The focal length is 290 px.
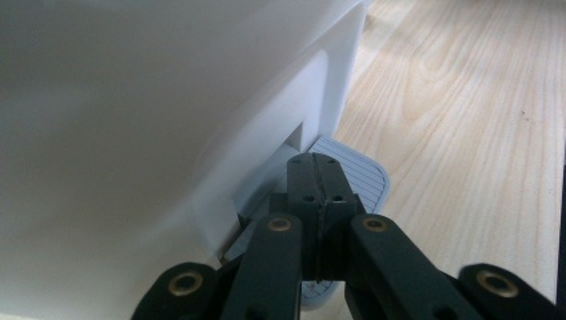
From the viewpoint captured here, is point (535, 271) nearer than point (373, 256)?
No

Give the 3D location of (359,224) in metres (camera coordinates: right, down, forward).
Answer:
(0.019, 0.016, 0.072)

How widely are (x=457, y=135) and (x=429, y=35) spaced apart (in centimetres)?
10.0

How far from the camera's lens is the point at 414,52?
0.198 meters

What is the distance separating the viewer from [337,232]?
8.0cm

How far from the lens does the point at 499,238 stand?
0.387ft

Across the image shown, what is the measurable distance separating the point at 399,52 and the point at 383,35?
0.023 m

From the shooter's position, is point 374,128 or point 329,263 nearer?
point 329,263

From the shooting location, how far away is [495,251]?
0.115m

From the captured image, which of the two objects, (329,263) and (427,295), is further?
(329,263)

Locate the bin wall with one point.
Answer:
(132, 120)

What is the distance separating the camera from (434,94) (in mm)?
172

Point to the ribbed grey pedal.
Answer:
[363, 176]

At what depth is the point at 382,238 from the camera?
67 mm

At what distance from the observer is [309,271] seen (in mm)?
82

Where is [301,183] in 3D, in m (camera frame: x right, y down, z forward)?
(0.005, 0.007, 0.088)

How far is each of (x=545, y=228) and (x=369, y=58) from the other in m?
0.134

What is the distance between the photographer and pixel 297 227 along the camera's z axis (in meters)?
0.069
